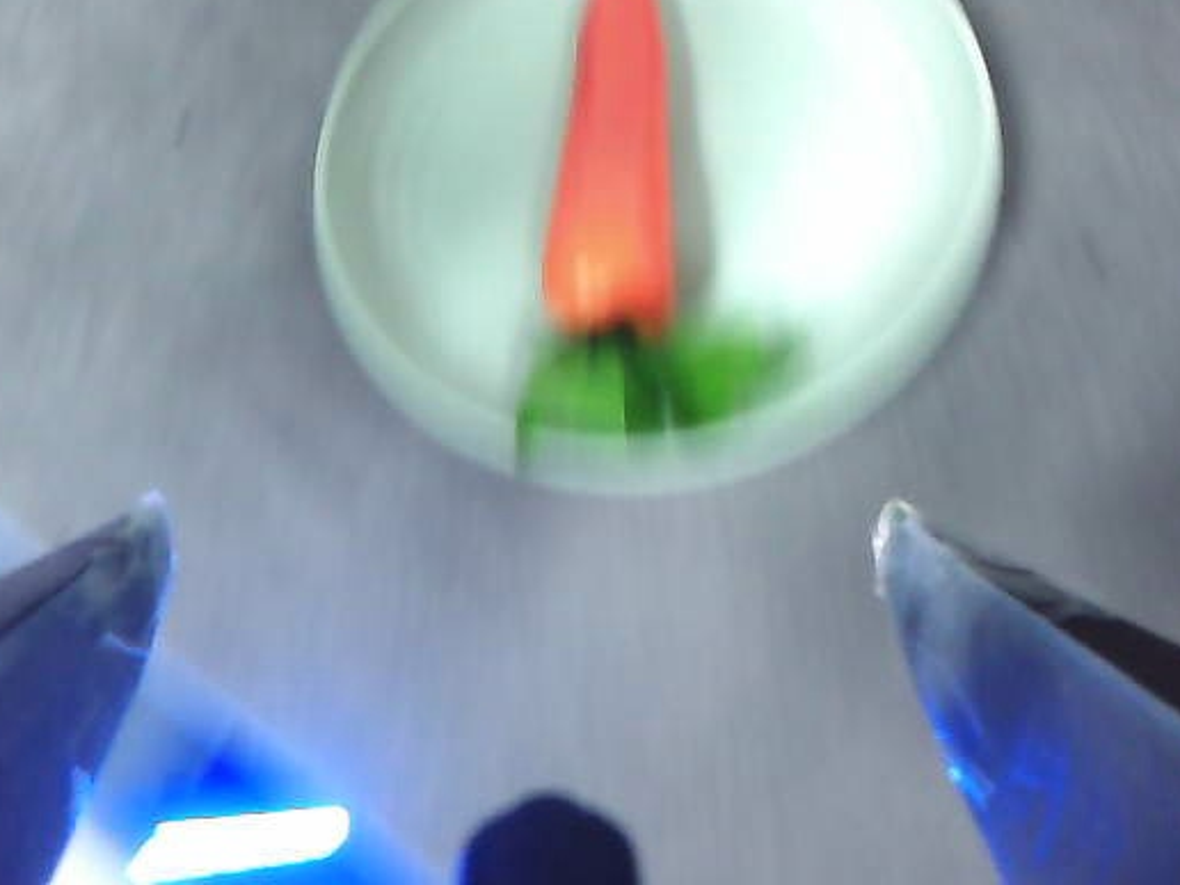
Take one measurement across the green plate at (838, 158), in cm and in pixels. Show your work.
Real size ≈ 20.1 cm
Edges: (316, 173), (1000, 173)
Apparent size = 1000 − 316 = 684 px
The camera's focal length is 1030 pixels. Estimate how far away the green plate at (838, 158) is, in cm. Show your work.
Distance = focal length × real size ÷ apparent size = 1030 × 20.1 ÷ 684 = 30.3 cm
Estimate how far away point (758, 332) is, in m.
0.304
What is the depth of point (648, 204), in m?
0.287
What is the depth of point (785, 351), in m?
0.297
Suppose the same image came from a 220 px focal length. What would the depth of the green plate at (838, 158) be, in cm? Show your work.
Distance = focal length × real size ÷ apparent size = 220 × 20.1 ÷ 684 = 6.5 cm
